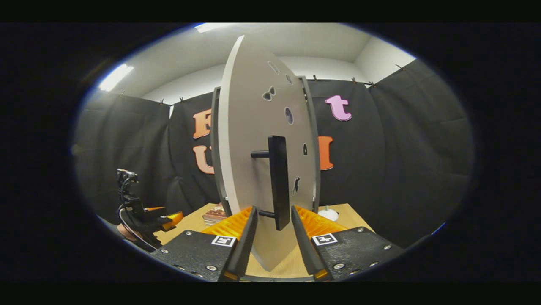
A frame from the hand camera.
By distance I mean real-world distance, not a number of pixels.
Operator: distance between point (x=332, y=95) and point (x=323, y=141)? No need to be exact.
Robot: 501 mm
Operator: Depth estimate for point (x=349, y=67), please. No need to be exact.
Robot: 1592 mm
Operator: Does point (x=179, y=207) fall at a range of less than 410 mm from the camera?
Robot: No
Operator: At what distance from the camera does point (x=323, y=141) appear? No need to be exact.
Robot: 1031 mm
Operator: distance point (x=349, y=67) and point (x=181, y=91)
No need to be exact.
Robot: 2940 mm
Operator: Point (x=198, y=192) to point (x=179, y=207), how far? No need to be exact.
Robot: 281 mm
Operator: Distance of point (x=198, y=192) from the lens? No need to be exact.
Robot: 1123 mm
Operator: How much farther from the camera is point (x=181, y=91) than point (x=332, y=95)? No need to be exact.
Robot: 570 mm
